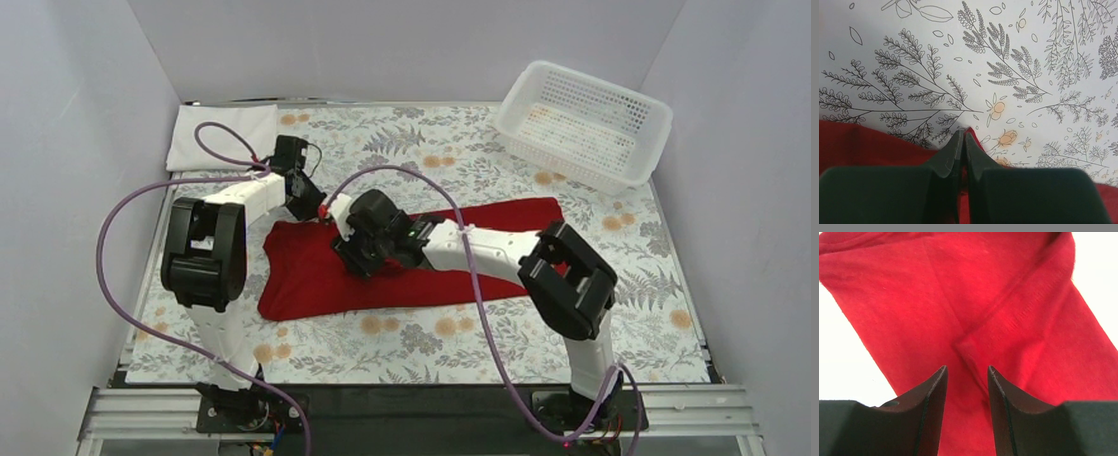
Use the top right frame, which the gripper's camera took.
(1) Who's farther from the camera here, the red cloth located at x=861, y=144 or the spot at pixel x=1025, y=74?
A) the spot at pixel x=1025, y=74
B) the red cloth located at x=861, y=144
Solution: A
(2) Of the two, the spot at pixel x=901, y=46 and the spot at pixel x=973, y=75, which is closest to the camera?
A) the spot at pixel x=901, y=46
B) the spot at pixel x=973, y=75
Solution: A
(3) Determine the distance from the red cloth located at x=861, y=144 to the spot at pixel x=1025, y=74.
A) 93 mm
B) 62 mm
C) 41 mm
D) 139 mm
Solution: D
